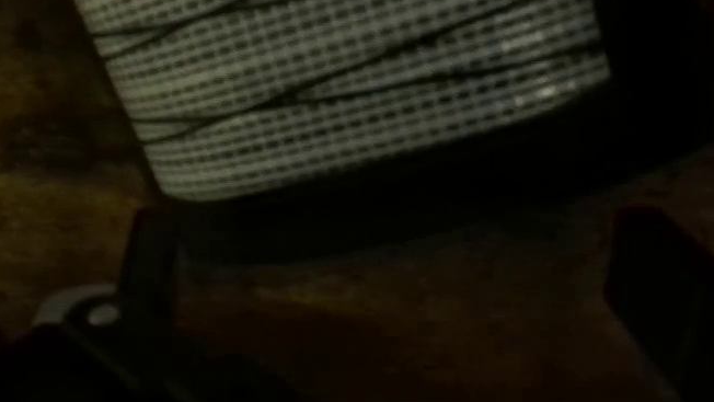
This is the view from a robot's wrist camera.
(1) Judging from the image, how far is the surface at (530, 337) from the wallet at (352, 7) in metres? Return JSON.
Solution: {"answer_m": 0.104}
(2) Judging from the image, how far is the surface at (548, 1) from the surface at (490, 329) in metres? Return JSON.
Solution: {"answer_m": 0.094}
(3) Judging from the image, how far is the surface at (407, 11) from the surface at (366, 376) in metres? Return JSON.
Solution: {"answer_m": 0.113}
(4) Judging from the image, how far is the surface at (625, 204) from the surface at (203, 125) in metres? Return JSON.
Solution: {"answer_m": 0.095}
(5) In terms of depth, which comes first from the camera: the surface at (530, 337) or the surface at (203, 125)? Return JSON.
Solution: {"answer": "surface at (203, 125)"}
(6) How far into the scene is the wallet at (352, 7), counting from the camera in metres? Return JSON.
Solution: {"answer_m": 0.142}
(7) Say how much deeper the surface at (490, 329) sits than the surface at (548, 1). Report lengths in metres. Return JSON.
Solution: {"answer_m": 0.067}
(8) what depth is the surface at (407, 11) at
Report lengths in metres. Return JSON.
Solution: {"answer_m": 0.141}
